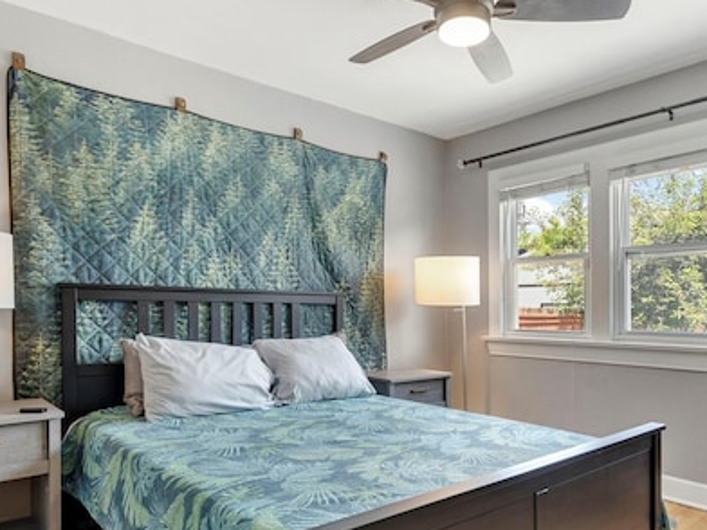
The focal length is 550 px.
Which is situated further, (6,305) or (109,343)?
(109,343)

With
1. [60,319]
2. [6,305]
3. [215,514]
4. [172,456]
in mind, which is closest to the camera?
[215,514]

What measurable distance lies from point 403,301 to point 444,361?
0.67 m

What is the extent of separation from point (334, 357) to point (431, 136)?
224cm

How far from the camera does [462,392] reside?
417 cm

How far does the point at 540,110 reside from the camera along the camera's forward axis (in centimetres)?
383

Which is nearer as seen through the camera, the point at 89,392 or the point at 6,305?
the point at 6,305

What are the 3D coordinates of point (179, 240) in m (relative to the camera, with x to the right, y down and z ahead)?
(-0.96, -0.13, 3.18)

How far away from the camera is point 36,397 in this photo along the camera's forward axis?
8.88 ft

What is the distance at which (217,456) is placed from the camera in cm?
189

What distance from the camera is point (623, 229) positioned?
3.38 meters

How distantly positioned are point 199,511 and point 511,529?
88 cm

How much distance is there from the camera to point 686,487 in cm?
291

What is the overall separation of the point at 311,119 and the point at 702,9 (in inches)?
91.2

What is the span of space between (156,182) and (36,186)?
56 cm

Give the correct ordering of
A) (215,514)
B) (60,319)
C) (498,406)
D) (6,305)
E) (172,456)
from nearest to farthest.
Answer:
(215,514), (172,456), (6,305), (60,319), (498,406)

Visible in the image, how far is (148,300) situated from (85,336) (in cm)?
35

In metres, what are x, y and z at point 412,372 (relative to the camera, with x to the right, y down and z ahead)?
(0.43, 0.77, 3.84)

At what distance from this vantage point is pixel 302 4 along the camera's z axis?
268 cm

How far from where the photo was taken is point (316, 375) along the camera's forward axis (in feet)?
9.78

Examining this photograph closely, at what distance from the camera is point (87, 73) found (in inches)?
118

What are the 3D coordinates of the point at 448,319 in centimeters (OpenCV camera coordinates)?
(80, 46, 448)

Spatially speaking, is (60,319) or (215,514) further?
(60,319)
